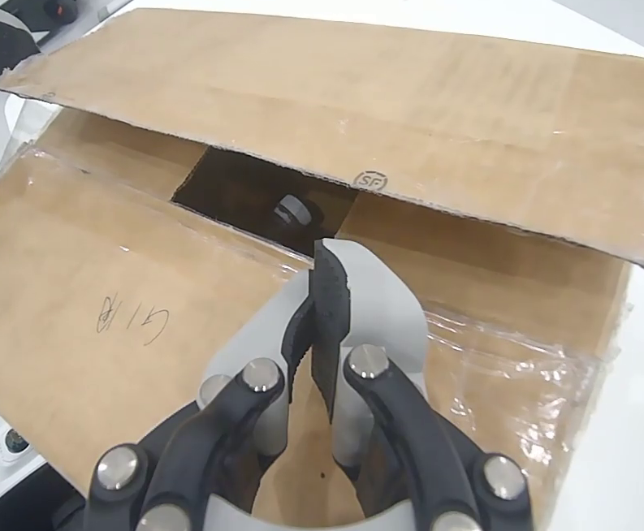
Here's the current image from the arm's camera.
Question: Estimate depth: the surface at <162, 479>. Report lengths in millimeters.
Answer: Depth: 63 mm.

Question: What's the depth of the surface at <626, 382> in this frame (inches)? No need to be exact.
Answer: It's roughly 10 in from the lens.

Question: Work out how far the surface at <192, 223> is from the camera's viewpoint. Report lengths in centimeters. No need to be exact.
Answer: That's 18 cm.

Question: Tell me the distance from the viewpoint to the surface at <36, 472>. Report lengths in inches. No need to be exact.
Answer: It's 23 in away.

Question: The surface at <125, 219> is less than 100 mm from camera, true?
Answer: no

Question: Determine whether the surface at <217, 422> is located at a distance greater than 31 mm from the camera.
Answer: yes

